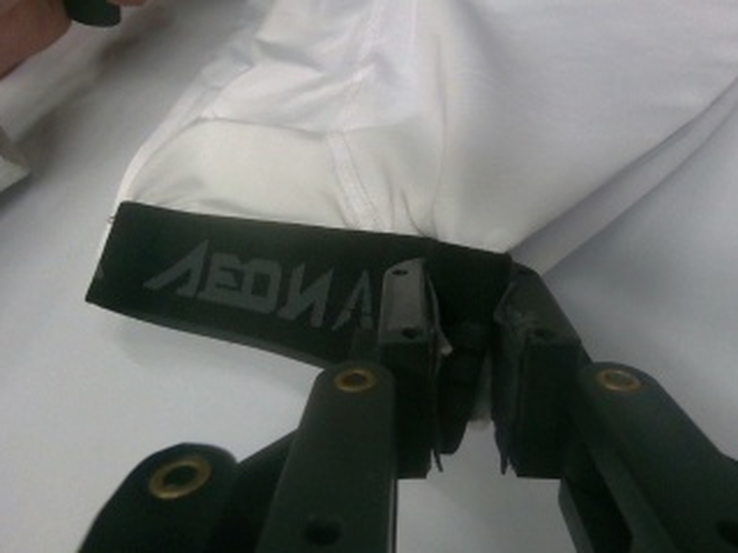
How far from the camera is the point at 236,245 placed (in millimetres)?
165

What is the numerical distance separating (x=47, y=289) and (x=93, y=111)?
3.88 inches

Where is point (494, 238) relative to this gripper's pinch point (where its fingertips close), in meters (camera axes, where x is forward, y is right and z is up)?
(0.029, 0.018, 0.017)

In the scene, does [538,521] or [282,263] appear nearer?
[538,521]

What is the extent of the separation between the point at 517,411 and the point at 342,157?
0.424ft

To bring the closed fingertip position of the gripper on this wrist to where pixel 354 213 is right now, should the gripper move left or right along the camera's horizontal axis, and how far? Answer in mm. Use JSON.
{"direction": "left", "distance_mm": 22}

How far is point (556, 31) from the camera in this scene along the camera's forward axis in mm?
183

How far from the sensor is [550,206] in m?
0.14

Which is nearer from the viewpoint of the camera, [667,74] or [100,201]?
[667,74]

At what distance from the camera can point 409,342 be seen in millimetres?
78

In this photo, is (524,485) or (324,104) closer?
(524,485)

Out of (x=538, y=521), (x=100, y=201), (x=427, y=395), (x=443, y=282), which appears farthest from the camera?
(x=100, y=201)

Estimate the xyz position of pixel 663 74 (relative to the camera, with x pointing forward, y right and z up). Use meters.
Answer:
(0.161, 0.099, 0.068)

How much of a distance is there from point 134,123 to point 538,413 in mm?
239

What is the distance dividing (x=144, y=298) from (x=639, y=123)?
174mm

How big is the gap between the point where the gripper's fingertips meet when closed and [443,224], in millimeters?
41

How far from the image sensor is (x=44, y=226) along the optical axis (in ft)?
0.78

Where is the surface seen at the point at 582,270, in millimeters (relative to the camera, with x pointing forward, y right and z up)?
(147, 65, 2)

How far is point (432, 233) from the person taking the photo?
152 millimetres

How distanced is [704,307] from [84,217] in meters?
0.24

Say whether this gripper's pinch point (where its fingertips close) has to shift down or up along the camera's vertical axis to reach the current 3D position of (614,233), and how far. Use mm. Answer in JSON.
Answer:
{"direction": "up", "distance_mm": 20}

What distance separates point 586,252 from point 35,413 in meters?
0.20

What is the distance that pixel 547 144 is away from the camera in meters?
0.16

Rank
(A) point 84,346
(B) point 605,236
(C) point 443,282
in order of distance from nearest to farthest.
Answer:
1. (C) point 443,282
2. (B) point 605,236
3. (A) point 84,346

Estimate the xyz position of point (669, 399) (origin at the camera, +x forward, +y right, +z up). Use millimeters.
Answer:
(63, 40, -16)

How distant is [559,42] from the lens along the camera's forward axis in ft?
0.59

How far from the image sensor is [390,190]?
6.65 inches
